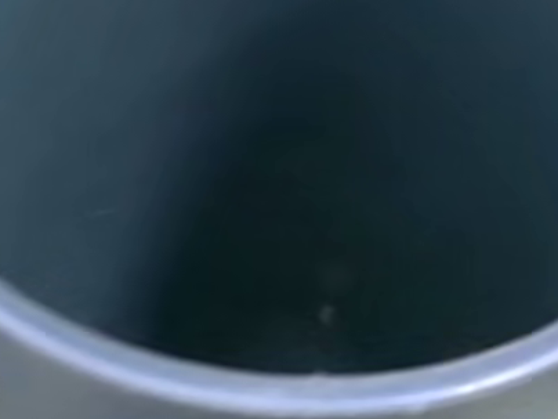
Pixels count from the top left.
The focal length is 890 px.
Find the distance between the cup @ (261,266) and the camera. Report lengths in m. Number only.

0.146

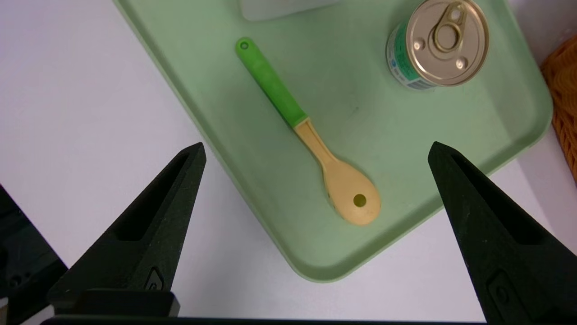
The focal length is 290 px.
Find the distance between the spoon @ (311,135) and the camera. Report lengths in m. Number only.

0.225

